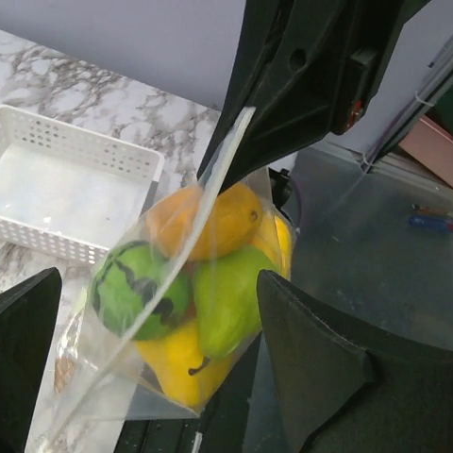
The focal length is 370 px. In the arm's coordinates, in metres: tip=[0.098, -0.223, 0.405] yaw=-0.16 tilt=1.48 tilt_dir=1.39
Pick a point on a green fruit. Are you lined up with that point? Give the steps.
Green fruit: at (225, 280)
Going straight down, the gripper lands at: (109, 419)
Offset right in the image ≈ 0.056 m
Offset up in the image ≈ 0.042 m
Image right, in the arm's axes = (cos(yaw), sin(yaw)) = (cos(-0.16), sin(-0.16)) = (0.987, -0.159)
Image up, in the arm's axes = (-sin(yaw), cos(yaw)) = (0.159, 0.987)
Move = offset right × image right + offset up × image up = 0.056 × (0.987, -0.159) + 0.042 × (0.159, 0.987) = (0.062, 0.033) m
New position = tip + move = (0.098, -0.223) + (0.062, 0.033) = (0.160, -0.190) m
Length of the move = √(0.062² + 0.033²) = 0.070 m
Lined up (within 0.02 m)? 0.070 ≥ 0.02, so no
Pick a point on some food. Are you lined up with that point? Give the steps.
Food: at (189, 377)
Going straight down, the gripper lands at: (109, 419)
Offset right in the image ≈ 0.044 m
Offset up in the image ≈ -0.007 m (measured parallel to the ground, though from here the point appears above the landing spot)
Image right, in the arm's axes = (cos(yaw), sin(yaw)) = (cos(-0.16), sin(-0.16)) = (0.987, -0.159)
Image up, in the arm's axes = (-sin(yaw), cos(yaw)) = (0.159, 0.987)
Move = offset right × image right + offset up × image up = 0.044 × (0.987, -0.159) + (-0.007) × (0.159, 0.987) = (0.042, -0.014) m
New position = tip + move = (0.098, -0.223) + (0.042, -0.014) = (0.140, -0.237) m
Length of the move = √(0.042² + (-0.014)²) = 0.044 m
Lined up (within 0.02 m)? 0.044 ≥ 0.02, so no
